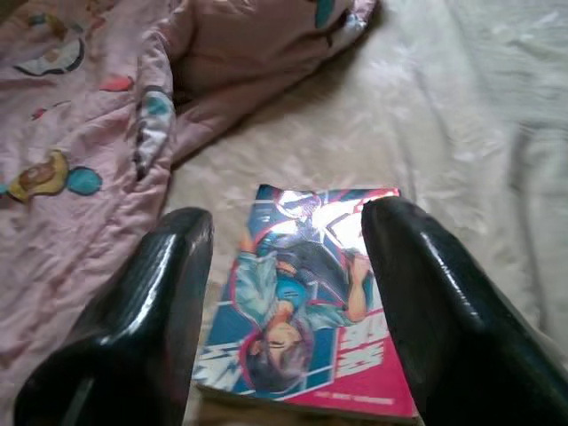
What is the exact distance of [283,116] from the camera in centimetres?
52.4

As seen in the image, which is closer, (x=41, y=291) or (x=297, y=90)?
(x=41, y=291)

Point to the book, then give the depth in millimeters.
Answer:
[311,292], 294 millimeters

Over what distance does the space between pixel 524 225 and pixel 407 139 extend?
16.8cm

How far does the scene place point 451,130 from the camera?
1.452ft

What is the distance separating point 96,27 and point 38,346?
2.515 ft

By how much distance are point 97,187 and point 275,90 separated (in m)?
0.29

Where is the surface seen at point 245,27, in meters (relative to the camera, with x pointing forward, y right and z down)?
(0.507, -0.053, -0.261)

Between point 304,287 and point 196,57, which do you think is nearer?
point 304,287

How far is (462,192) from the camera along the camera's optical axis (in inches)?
14.44

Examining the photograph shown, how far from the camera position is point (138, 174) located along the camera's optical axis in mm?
390

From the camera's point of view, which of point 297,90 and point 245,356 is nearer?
point 245,356

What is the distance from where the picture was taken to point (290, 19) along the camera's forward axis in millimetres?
525

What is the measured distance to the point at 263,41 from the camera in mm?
520

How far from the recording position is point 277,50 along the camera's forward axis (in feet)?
1.75

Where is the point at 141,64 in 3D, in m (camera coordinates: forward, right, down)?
(0.469, -0.186, -0.193)

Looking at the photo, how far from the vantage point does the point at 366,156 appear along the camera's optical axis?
432 mm

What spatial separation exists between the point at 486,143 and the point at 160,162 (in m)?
0.38
